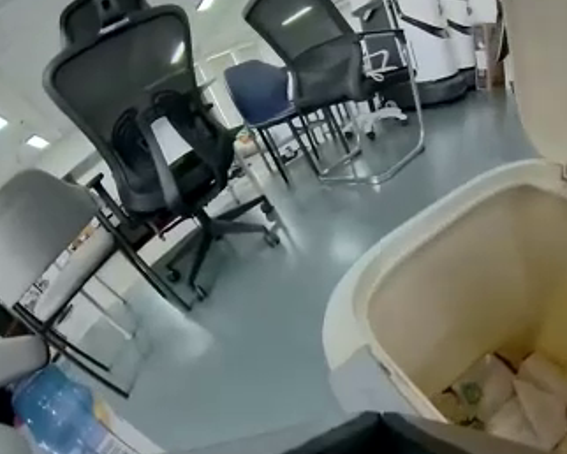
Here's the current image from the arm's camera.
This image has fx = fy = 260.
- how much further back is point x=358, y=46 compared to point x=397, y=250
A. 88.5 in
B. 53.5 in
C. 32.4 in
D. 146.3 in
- C
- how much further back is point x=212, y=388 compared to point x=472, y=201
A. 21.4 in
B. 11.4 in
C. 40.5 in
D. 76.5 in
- A
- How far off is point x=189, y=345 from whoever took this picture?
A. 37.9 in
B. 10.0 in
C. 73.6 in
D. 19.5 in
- A
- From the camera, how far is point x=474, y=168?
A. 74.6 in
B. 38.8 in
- B
